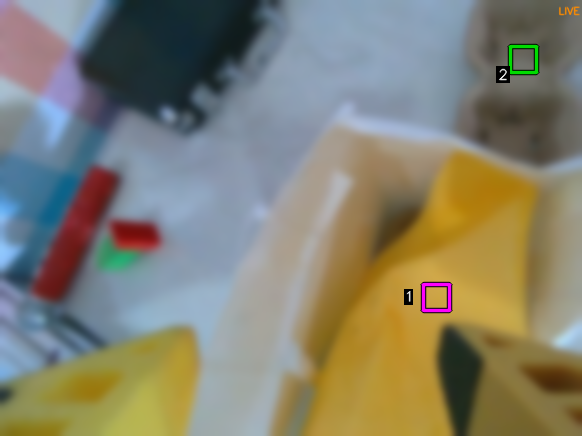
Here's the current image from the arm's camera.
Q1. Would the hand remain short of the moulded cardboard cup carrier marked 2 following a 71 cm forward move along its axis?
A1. No

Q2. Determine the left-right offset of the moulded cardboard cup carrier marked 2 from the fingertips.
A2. Right: 20.2 cm

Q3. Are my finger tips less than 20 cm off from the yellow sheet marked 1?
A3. Yes

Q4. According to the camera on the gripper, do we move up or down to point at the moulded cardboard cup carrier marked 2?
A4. Up

